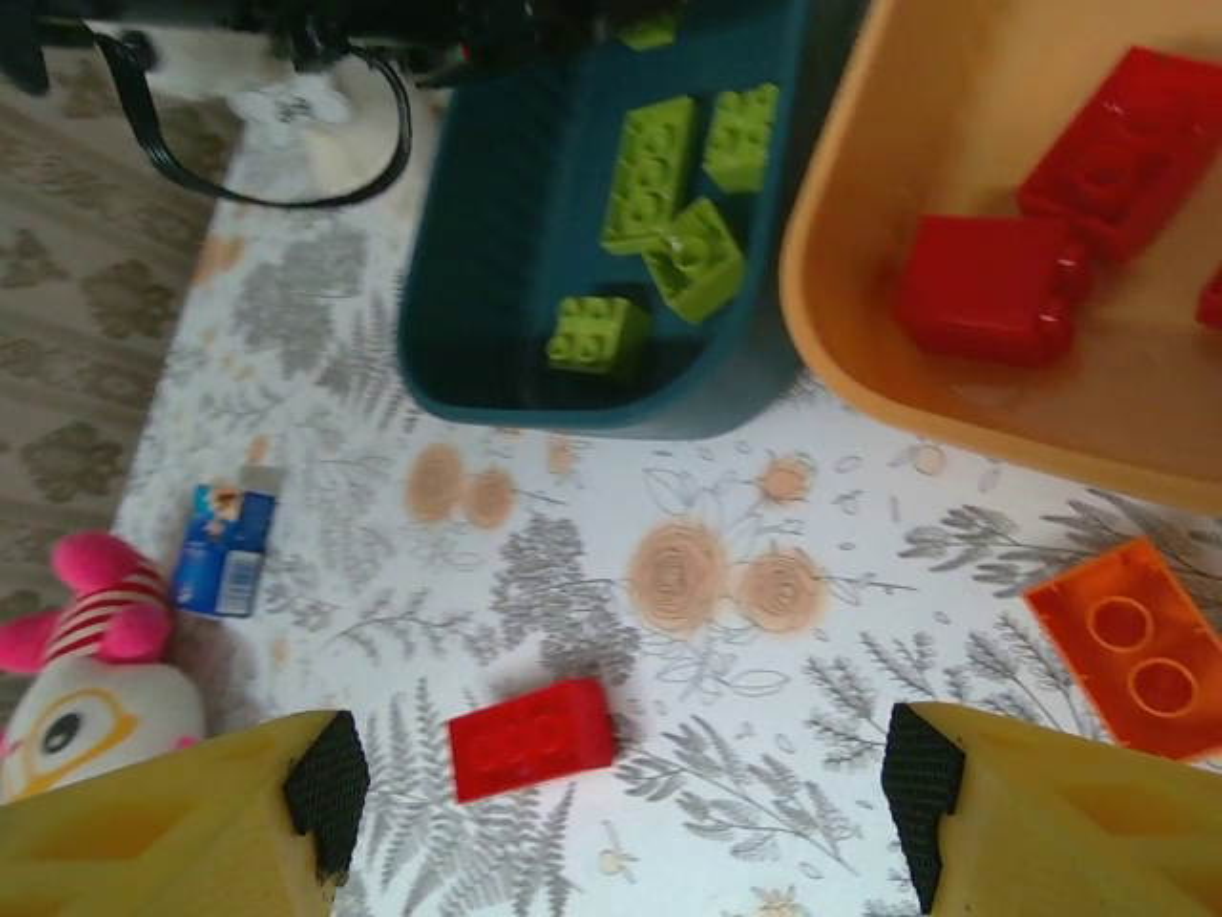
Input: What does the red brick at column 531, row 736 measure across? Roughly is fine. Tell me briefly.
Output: Close to 0.03 metres.
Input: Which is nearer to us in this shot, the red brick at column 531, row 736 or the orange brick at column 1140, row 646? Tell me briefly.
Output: The orange brick is closer.
